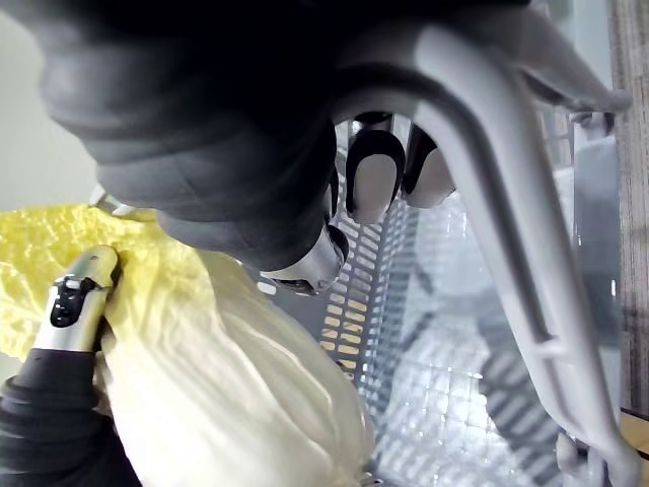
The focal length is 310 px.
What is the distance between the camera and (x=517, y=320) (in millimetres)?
80

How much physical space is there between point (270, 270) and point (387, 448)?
32.2 cm

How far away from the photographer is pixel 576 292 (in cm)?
6.9

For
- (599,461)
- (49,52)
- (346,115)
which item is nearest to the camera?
(49,52)

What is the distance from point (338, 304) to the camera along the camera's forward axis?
0.389 m

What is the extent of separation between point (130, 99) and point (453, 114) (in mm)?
58

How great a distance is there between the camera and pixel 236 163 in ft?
0.198

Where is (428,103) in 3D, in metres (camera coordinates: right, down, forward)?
(0.023, -0.031, 0.062)

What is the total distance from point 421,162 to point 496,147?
31mm

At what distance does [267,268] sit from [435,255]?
1.034 ft

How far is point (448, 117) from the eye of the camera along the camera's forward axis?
0.200ft

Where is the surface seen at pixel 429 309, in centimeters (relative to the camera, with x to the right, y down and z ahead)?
(13.1, 6.3, 35.3)

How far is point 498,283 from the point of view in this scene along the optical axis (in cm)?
7.7

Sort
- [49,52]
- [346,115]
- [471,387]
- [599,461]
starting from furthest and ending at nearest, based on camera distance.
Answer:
[471,387] > [599,461] > [346,115] > [49,52]

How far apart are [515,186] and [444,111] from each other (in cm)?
2.1

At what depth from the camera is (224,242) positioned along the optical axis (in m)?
0.081

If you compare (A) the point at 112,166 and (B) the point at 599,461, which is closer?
(A) the point at 112,166

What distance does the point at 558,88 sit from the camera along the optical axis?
0.269 feet

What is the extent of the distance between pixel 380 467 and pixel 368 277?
0.705 ft

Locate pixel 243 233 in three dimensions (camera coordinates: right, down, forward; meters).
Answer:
(-0.019, -0.006, 0.079)

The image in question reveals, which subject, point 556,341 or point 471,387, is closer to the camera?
point 556,341

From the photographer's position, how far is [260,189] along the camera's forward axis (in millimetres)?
67

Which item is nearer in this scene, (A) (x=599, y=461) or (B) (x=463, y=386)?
(A) (x=599, y=461)
